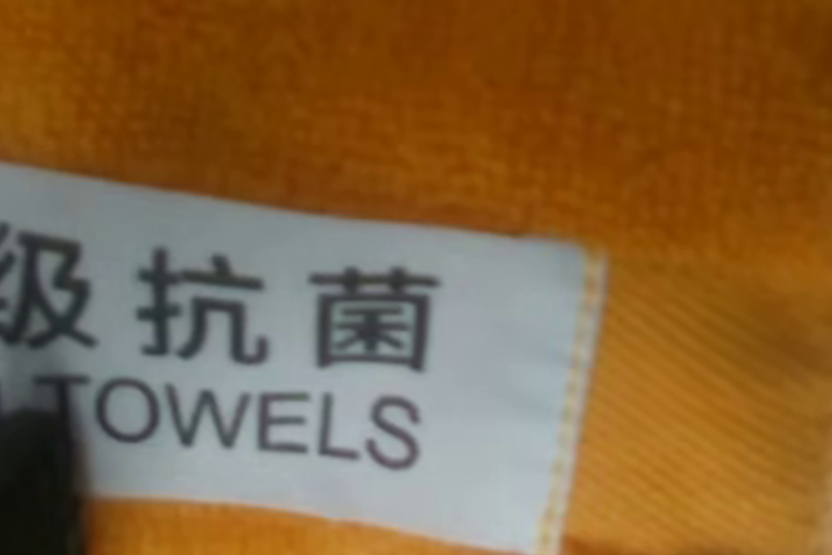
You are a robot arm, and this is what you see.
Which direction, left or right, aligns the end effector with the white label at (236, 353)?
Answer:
Left
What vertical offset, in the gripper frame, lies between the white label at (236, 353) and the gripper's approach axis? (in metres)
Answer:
Up by 0.015 m
